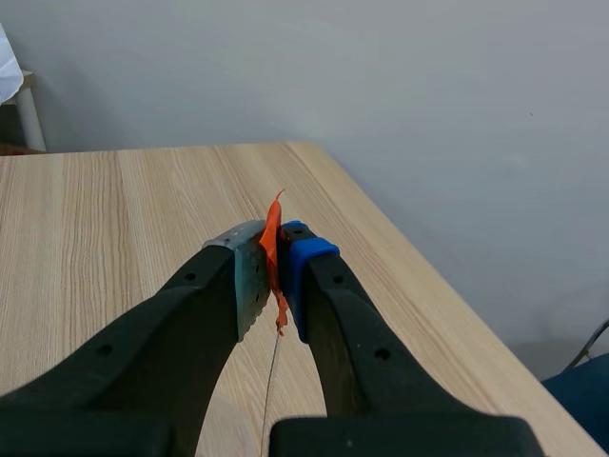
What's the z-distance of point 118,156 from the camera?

0.63 m

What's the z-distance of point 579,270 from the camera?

0.90 m

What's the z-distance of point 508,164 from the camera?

0.76 m

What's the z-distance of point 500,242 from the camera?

0.88 m

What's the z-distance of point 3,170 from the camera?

0.54 m

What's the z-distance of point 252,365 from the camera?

0.39 m

